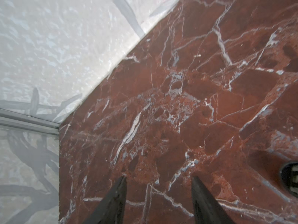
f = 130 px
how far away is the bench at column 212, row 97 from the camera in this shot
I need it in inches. 6.9 inches
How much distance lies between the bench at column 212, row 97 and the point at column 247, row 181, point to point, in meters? 0.102 meters
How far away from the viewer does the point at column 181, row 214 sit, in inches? 6.0 inches
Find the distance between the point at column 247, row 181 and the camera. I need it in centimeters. 12.6 centimeters
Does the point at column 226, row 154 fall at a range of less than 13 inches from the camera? Yes
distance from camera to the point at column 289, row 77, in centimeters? 13.2 centimeters
